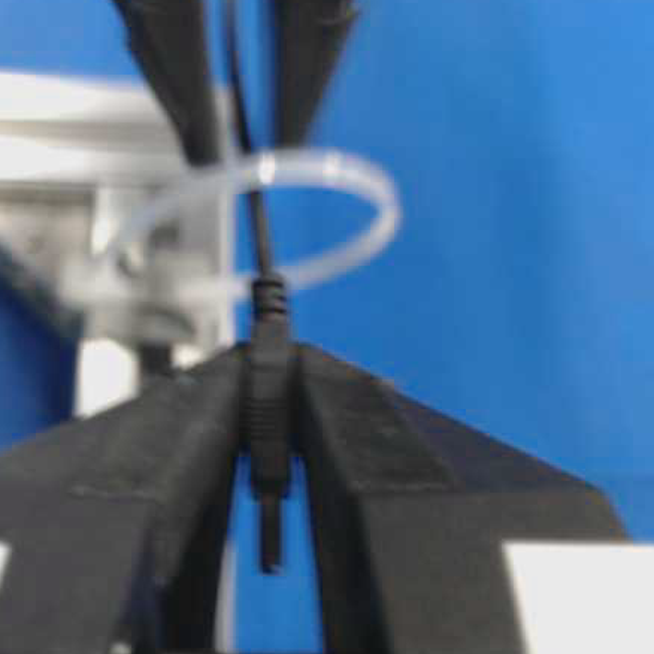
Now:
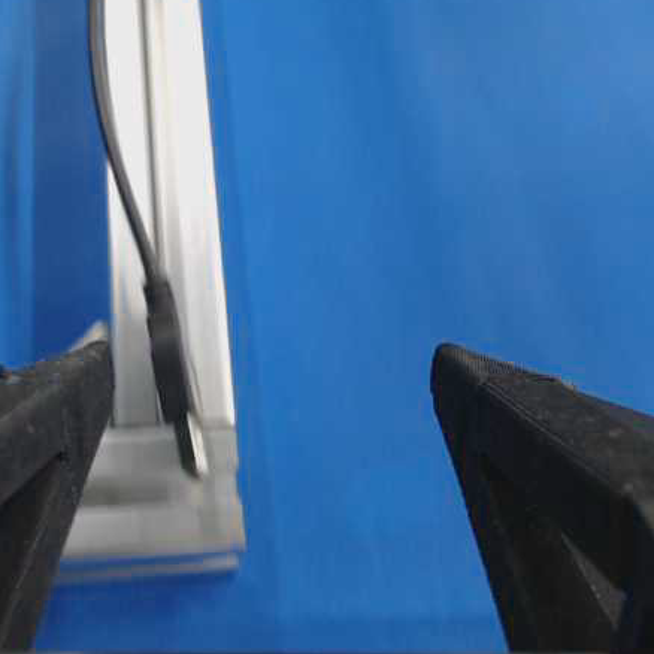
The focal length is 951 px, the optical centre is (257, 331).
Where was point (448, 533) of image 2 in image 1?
out of view
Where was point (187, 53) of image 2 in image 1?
out of view
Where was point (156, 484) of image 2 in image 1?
out of view
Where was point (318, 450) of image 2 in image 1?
out of view
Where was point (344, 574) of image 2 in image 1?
out of view
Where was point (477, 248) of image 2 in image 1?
out of view
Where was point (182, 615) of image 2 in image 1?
out of view
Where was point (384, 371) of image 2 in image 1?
out of view
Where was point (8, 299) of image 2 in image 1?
out of view
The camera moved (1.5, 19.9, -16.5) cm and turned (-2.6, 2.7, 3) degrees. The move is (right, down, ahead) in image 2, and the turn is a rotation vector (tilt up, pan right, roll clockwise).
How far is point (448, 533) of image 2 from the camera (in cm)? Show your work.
Same point in image 1: out of view, so can't triangulate
Depth by eye: about 26.3 cm
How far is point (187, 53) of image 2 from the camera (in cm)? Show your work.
Same point in image 1: out of view, so can't triangulate
Depth by eye: about 30.1 cm
